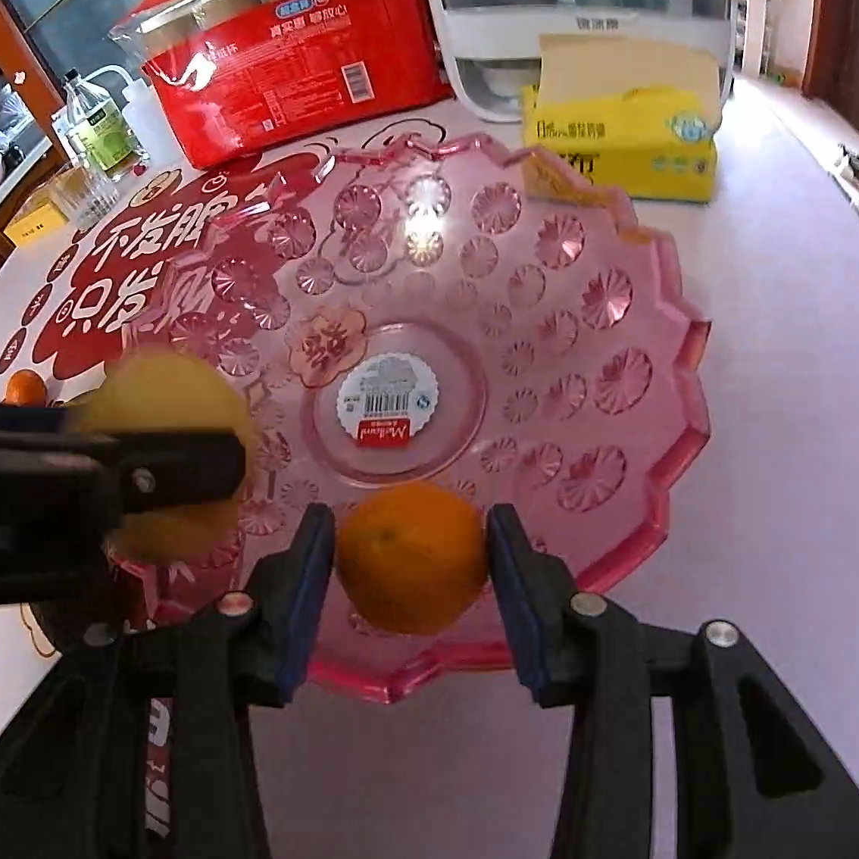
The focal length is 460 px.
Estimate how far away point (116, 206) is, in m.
0.485
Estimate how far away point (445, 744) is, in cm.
15.3
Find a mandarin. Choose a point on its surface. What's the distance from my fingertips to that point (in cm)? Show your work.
Where the fingertips would meet: pixel (413, 523), depth ≈ 12.9 cm
Mandarin: pixel (412, 560), depth ≈ 9.7 cm
Ahead = object depth - fingertip depth = 9.7 - 12.9 = -3.2 cm
Right of the fingertips ≈ 0.0 cm
Down from the fingertips ≈ -0.1 cm
Distance = sqrt(ahead^2 + right^2 + down^2) = sqrt((-3.2)^2 + 0.0^2 + (-0.1)^2) = 3.2 cm
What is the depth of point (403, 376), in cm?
24.1
